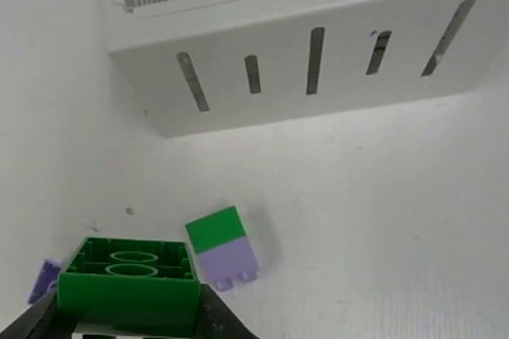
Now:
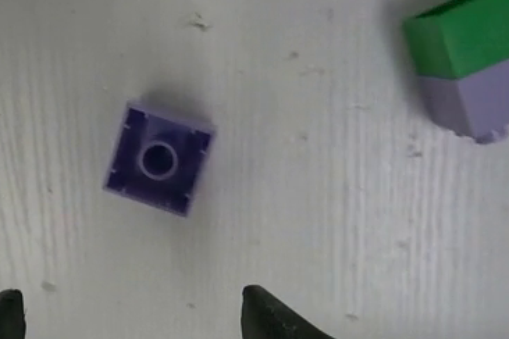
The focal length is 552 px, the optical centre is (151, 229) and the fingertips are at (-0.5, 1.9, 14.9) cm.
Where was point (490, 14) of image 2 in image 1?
[211, 223]
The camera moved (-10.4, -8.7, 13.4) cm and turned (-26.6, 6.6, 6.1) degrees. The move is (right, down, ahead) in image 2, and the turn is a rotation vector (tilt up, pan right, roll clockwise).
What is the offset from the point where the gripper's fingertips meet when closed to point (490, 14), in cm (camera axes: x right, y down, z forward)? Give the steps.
In image 1: (211, 223)
Lens distortion: small
With the camera's turn undone = (211, 223) rotated by (26.6, -6.6, -6.1) degrees = (133, -58)
Shift in x = 133 - 490 = -357 px
Pixels from centre = 133 - 151 = -18 px
Depth = (focal length · move right - pixels from centre · move ahead) / shift = (552 · (-10.4) - (-18) · 13.4) / (-357) = (-5740.8 - (-241.2)) / (-357) = -5499.6 / (-357) = 15.4 cm
Right of the camera ≈ 9.6 cm
Down from the camera ≈ -6.1 cm
Offset = (right, down, depth) - fingertips = (9.6, -6.1, 15.4) - (-0.5, 1.9, 14.9) = (10.1, -8.0, 0.5) cm
Between the fingers? no
